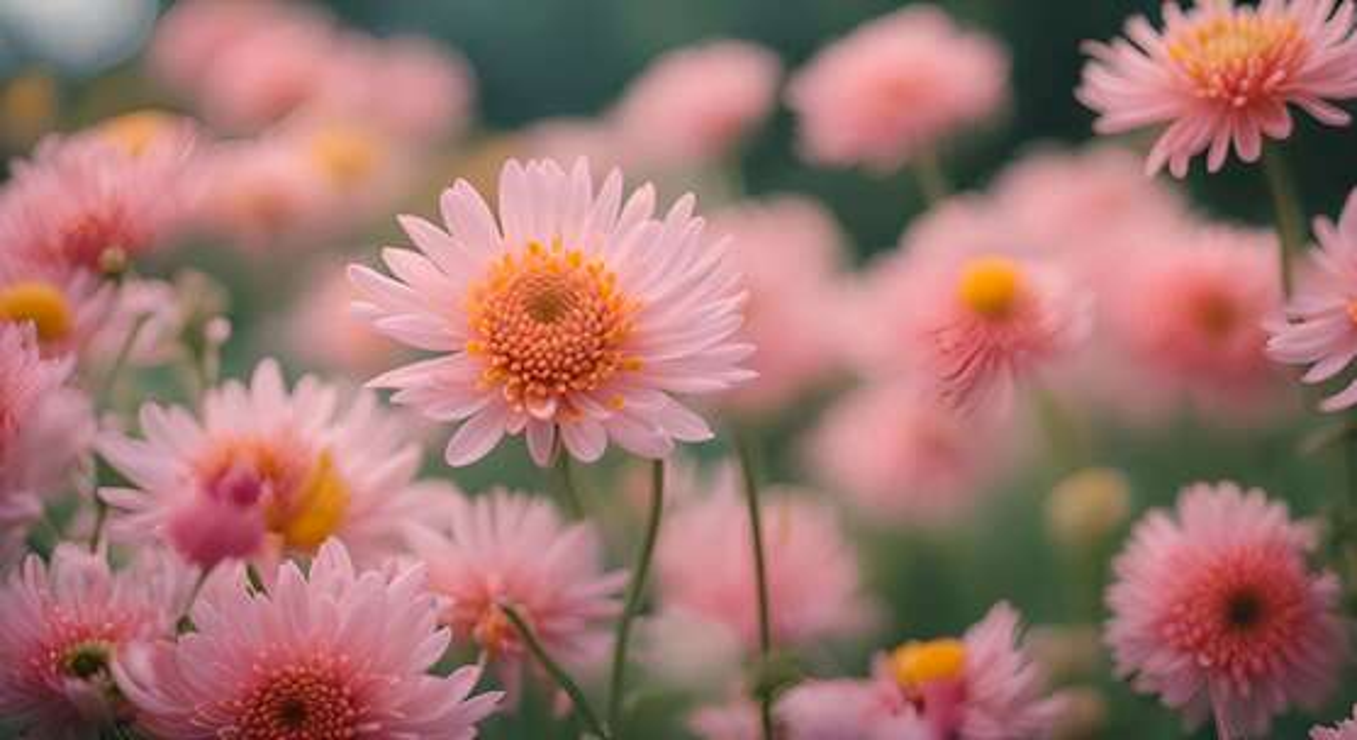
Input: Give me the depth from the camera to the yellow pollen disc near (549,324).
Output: about 314 mm
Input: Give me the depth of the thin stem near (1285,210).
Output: about 327 mm
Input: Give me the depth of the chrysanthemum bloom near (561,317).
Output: about 316 mm
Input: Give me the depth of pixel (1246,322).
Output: about 398 mm
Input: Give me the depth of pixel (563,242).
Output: about 321 mm
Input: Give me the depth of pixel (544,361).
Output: about 311 mm
